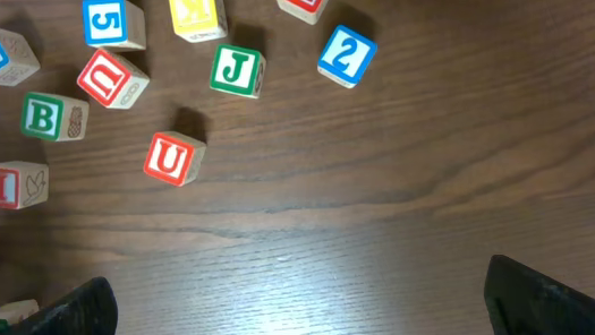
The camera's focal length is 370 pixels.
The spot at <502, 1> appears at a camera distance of 258 mm.
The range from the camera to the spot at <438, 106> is 269 mm.
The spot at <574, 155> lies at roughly 268 mm from the camera.
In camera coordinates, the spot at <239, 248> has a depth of 290 mm.
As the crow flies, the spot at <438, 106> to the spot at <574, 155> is 104 mm.
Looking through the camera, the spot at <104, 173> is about 288 mm away.
